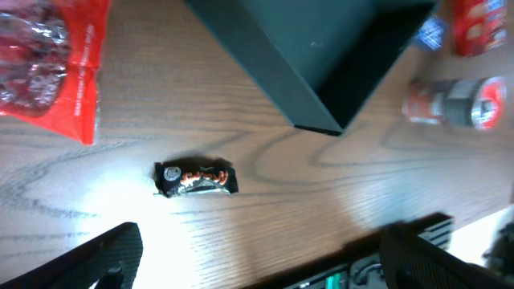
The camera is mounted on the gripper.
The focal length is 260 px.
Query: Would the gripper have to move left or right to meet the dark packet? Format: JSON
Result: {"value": "left"}
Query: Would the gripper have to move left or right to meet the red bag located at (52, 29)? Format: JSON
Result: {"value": "left"}
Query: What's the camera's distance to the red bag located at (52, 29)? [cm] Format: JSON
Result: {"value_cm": 16.7}
